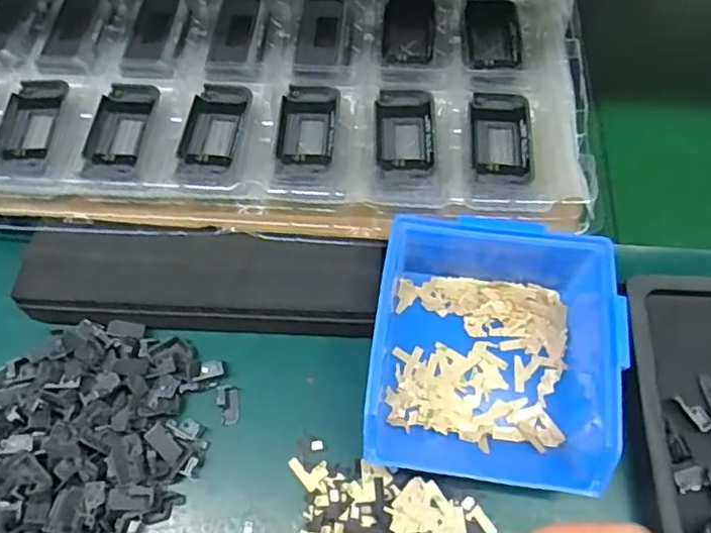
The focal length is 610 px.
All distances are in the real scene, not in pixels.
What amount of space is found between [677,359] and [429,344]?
0.145 m

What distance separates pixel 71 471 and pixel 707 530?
13.15 inches

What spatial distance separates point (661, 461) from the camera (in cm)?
32.5

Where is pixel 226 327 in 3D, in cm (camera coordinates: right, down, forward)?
(-7.6, 3.6, 36.5)

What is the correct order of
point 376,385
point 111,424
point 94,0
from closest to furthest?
point 376,385 → point 111,424 → point 94,0

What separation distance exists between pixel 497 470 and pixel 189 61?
0.325 meters

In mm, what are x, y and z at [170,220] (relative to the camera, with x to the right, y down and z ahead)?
(-115, -29, 382)

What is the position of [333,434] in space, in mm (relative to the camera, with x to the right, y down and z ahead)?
(-13, 98, 357)

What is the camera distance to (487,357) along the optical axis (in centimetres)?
36.8

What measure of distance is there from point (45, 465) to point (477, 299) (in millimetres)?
264

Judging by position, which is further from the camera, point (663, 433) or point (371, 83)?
point (371, 83)

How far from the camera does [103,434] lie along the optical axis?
0.339 meters

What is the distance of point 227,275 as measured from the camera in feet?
1.213

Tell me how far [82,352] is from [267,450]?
123 mm

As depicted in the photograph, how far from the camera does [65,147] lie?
38.4 cm

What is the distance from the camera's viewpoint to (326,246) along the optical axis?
37.4 centimetres

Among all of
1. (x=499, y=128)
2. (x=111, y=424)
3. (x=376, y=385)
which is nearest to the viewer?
(x=376, y=385)

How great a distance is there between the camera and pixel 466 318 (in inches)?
14.92

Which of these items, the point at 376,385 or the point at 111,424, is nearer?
the point at 376,385

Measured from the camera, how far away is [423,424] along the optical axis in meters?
0.353

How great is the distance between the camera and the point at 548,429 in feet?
1.152

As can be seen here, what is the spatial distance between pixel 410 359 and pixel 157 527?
17.0 cm

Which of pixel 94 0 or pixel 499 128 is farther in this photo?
pixel 94 0
